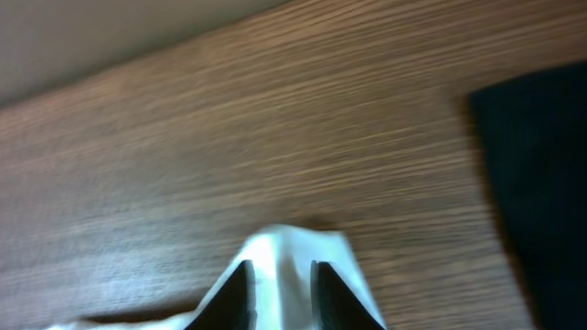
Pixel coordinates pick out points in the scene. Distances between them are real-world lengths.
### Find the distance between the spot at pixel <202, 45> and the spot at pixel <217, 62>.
1.5 centimetres

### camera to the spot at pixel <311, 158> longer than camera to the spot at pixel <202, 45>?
no

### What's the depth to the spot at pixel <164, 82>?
17.0 centimetres

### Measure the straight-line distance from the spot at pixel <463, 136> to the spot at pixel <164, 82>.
15.8 centimetres

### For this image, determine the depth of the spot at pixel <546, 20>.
14.2 centimetres

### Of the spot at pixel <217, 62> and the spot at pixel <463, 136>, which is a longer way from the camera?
the spot at pixel <217, 62>

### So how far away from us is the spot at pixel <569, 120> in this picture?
12.7 centimetres

